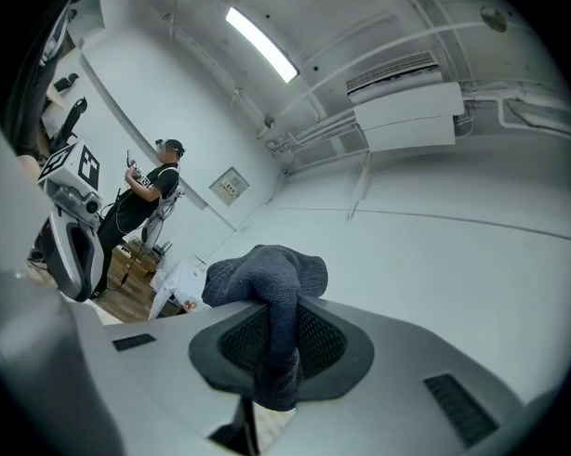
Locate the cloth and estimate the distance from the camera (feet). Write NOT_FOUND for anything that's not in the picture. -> (271, 298), 0.3 ft
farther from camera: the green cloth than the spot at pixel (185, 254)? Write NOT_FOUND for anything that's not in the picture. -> NOT_FOUND
